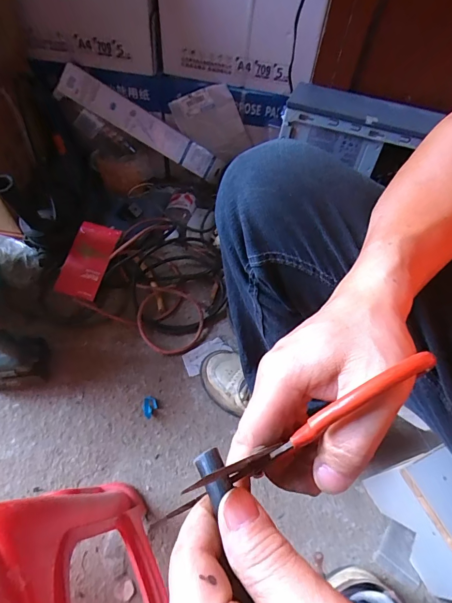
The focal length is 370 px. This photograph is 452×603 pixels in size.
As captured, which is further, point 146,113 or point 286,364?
point 146,113

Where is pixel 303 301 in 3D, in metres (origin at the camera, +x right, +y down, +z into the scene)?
(0.075, 0.000, 0.357)

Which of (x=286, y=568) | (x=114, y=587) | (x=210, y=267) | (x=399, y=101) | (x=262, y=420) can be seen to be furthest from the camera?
(x=210, y=267)

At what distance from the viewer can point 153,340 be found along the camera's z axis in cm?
72.2

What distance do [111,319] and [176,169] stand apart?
0.396m

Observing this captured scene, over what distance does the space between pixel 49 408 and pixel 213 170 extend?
633 mm

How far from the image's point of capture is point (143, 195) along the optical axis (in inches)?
35.34

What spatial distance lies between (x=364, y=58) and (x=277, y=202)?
15.98 inches

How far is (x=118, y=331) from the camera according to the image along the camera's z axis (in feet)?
2.418

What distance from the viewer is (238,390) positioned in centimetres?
61.9

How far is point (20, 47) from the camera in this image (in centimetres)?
74.4

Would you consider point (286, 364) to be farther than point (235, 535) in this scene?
Yes

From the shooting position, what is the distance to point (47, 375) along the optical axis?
0.678m

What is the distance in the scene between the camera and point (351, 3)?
50.1cm

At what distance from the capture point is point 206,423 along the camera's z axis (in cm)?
65.4

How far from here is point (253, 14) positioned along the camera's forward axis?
2.099 ft

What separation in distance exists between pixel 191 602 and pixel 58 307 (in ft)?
2.335

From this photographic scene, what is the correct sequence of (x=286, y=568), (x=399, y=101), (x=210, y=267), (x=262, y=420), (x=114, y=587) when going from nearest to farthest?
(x=286, y=568) < (x=262, y=420) < (x=114, y=587) < (x=399, y=101) < (x=210, y=267)

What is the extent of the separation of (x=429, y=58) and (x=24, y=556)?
0.759 metres

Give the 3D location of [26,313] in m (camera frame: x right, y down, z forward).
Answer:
(-0.404, 0.024, 0.747)

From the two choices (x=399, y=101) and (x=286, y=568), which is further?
(x=399, y=101)

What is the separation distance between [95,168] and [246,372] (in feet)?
2.080

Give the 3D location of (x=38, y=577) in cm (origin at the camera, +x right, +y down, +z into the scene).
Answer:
(-12.0, 17.7, 23.7)
